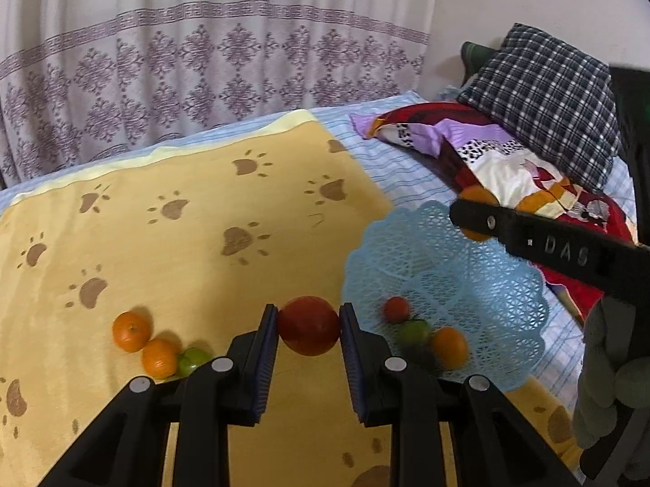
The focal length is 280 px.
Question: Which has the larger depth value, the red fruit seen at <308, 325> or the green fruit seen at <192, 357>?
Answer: The green fruit is farther.

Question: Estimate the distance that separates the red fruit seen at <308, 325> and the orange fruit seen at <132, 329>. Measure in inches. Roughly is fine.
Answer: It's about 7 inches.

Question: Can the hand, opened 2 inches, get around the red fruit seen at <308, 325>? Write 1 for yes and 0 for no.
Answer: 1

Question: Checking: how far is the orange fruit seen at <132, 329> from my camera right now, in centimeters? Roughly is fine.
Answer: It's 20 centimeters away.

